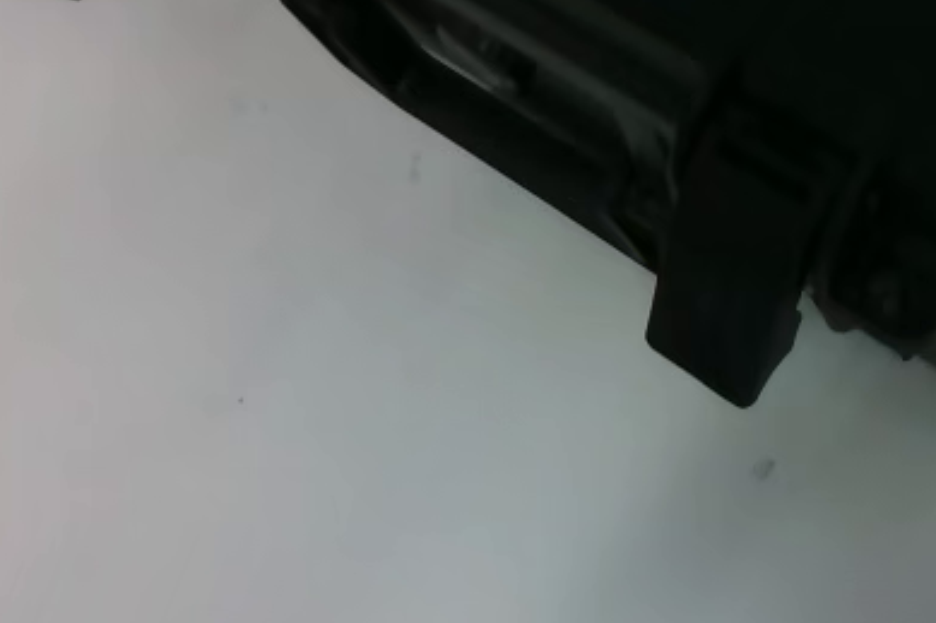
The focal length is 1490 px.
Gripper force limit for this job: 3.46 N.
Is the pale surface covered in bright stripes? No, it is mostly plain, with a few small faint marks.
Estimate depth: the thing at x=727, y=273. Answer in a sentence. Looking through the camera, the thing at x=727, y=273 is about 24 centimetres away.
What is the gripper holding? Nothing can be seen in its grip.
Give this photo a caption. Dark gripper parts over a pale, plain surface
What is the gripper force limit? 3.46 N
